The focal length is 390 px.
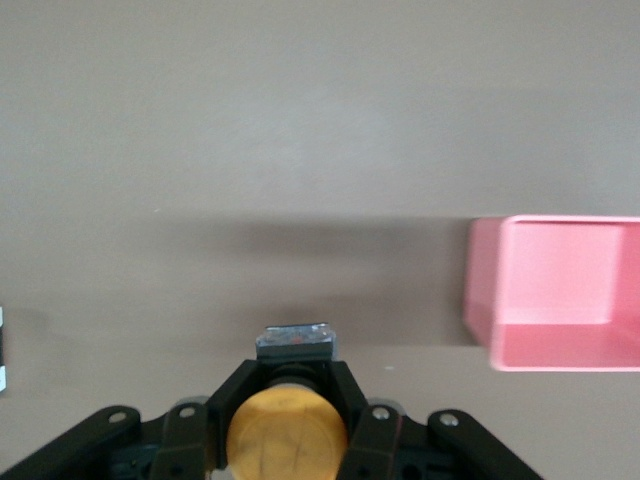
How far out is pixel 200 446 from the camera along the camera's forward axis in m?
0.095

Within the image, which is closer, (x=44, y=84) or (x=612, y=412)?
(x=44, y=84)

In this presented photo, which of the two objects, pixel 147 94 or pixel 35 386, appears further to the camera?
pixel 35 386

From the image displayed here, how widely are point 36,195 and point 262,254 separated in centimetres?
18.3

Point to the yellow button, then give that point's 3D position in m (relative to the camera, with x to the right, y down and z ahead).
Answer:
(287, 435), at (-0.011, 0.059, 0.117)

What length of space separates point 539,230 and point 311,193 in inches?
7.59

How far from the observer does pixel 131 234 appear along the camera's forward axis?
0.309 m

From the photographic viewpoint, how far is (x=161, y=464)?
0.296ft

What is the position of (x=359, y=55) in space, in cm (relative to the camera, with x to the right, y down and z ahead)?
(2.8, -14.3, 29.6)

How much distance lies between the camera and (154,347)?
322 millimetres

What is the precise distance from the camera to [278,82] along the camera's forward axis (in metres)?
0.297

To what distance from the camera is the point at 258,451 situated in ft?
0.383

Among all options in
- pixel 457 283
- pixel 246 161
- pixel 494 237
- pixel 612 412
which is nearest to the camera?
pixel 494 237

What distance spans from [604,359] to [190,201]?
0.334 meters

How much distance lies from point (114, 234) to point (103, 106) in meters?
0.099

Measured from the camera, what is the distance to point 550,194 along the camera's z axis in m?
0.318

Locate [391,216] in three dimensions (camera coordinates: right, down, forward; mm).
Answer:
(56, -20, 315)

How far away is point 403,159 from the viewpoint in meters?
0.309
